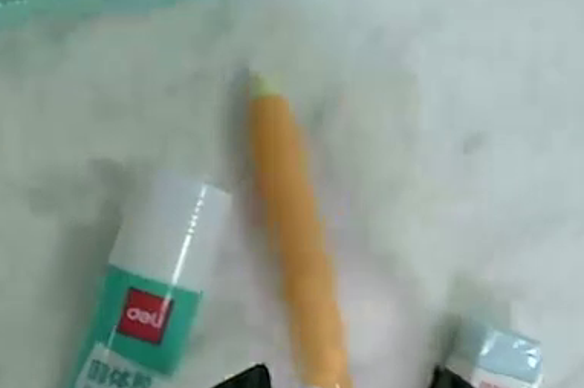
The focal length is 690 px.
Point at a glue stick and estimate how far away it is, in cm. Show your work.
Position in the image: (132, 353)
Endpoints: (89, 332), (180, 365)
Size in the image = sqrt((180 - 89)^2 + (365 - 332)^2) = 97 px
Real size: about 1.9 cm
Depth = focal length * real size / size in the image = 690 * 1.9 / 97 = 13.5 cm
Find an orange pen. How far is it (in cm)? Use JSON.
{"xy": [314, 353], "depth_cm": 15.3}
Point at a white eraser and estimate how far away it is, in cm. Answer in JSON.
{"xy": [506, 359], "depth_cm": 15.8}
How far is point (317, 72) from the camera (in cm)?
15.9
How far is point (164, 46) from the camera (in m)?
0.152
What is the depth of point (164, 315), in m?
0.137
